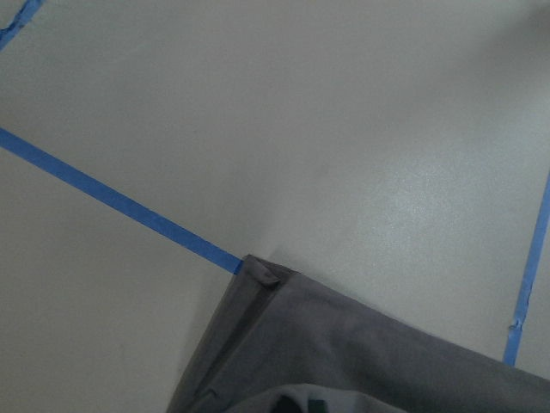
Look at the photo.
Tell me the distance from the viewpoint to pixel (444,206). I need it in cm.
Roughly 30 centimetres.

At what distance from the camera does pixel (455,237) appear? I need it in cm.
30 centimetres, roughly.

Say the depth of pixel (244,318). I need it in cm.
24 centimetres.

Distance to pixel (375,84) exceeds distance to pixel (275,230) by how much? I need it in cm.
Around 5 centimetres deeper.

